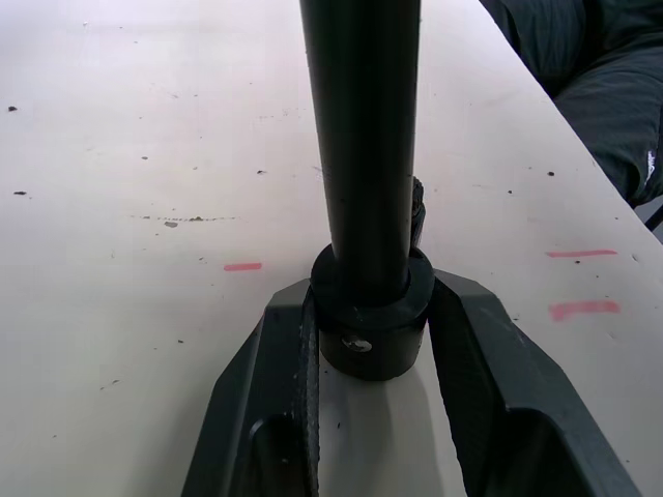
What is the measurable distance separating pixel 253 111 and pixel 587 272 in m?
0.138

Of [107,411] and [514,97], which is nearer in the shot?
[107,411]

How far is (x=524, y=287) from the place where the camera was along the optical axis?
11.8 cm

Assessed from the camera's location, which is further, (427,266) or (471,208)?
(471,208)

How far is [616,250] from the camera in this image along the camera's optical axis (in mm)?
128

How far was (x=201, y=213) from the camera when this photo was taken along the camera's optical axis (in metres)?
0.136

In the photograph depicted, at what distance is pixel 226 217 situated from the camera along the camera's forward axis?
134 millimetres

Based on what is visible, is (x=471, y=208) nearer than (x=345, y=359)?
No

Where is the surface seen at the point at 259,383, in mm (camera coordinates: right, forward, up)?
(-11, 64, -21)

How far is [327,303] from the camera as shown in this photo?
3.28 inches

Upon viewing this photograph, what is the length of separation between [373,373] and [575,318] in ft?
0.201

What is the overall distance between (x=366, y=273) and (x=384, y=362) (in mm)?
24

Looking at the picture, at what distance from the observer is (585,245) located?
129mm

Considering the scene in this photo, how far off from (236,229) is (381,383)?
6.6cm

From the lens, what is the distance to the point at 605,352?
0.106 m

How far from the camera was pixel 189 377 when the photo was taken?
3.91 inches

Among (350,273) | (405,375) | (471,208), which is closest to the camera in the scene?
(350,273)

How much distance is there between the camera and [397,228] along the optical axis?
72mm

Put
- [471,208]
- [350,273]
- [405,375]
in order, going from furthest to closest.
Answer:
[471,208] → [405,375] → [350,273]

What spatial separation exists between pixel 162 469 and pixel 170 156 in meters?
0.109

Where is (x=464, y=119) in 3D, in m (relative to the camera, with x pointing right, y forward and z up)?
(0.057, 0.173, 0.055)

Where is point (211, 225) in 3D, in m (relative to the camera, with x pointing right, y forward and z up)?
(-0.038, 0.132, 0.008)

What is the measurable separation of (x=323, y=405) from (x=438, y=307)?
3.5cm
